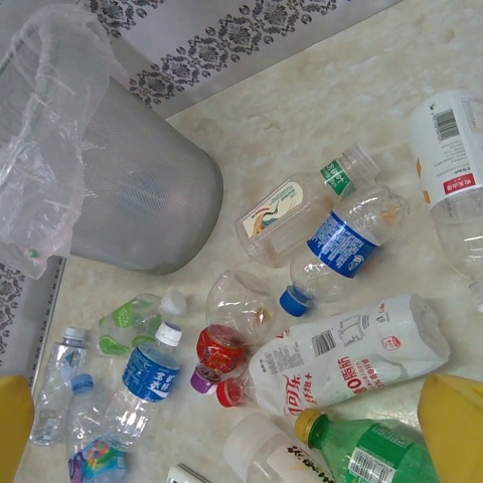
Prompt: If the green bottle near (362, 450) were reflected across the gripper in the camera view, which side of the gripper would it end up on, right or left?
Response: left

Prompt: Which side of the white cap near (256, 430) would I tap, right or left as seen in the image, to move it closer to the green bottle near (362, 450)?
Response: left

